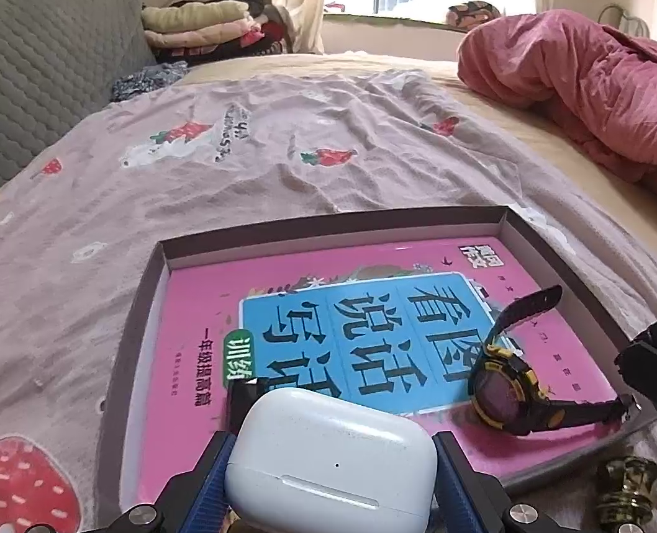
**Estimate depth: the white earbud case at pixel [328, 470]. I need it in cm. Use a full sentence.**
Relative to the camera, the white earbud case at pixel [328, 470] sits at a depth of 8.9 cm.

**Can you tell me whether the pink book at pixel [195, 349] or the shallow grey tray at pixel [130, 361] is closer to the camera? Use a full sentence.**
Between the pink book at pixel [195, 349] and the shallow grey tray at pixel [130, 361], the lens is nearest to the shallow grey tray.

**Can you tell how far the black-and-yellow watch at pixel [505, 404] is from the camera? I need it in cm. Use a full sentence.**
The camera is separated from the black-and-yellow watch at pixel [505, 404] by 16.3 cm.

